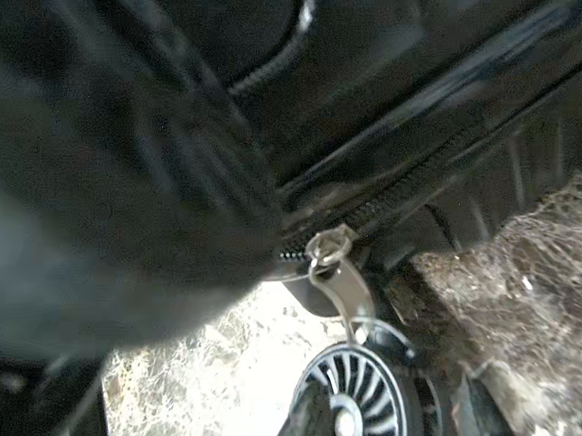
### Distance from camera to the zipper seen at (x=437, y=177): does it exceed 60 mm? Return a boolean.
True

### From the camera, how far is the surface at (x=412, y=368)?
~137 mm

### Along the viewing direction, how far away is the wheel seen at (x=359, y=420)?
~134 mm

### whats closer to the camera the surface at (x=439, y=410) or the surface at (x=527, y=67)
The surface at (x=527, y=67)

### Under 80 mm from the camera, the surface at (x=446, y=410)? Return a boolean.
False

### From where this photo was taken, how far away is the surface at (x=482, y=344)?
~161 mm

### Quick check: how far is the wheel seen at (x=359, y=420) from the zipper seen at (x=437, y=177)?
~81 mm

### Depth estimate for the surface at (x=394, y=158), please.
~94 mm

